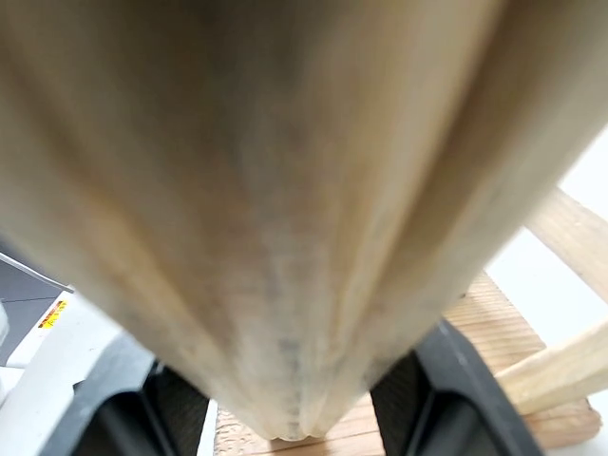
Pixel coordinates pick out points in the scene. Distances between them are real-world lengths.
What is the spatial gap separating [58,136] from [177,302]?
29 mm

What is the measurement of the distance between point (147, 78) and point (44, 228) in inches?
0.96

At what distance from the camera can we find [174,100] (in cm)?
3.1

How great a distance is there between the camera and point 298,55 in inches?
1.16

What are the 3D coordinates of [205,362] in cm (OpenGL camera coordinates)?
(-2.0, -2.6, -6.3)

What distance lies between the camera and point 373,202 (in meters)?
0.039

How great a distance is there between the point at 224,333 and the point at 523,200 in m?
0.053

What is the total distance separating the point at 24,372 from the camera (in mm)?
237

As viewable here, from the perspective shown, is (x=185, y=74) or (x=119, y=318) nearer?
(x=185, y=74)

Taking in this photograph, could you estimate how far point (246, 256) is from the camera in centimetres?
4.3

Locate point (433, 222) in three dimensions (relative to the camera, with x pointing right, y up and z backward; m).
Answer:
(0.020, 0.003, -0.042)

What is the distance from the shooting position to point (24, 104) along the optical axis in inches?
1.25

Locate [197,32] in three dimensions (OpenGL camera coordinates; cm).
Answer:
(-1.0, 2.1, -2.8)

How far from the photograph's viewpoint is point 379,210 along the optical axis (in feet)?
0.130

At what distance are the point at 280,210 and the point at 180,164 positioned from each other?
1.3 cm

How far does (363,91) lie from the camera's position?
0.103 feet

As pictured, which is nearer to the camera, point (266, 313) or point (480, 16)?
point (480, 16)

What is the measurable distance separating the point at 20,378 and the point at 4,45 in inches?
12.39

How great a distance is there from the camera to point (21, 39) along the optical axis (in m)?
0.028

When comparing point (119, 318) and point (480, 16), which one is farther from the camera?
point (119, 318)

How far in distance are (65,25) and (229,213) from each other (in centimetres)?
2.5
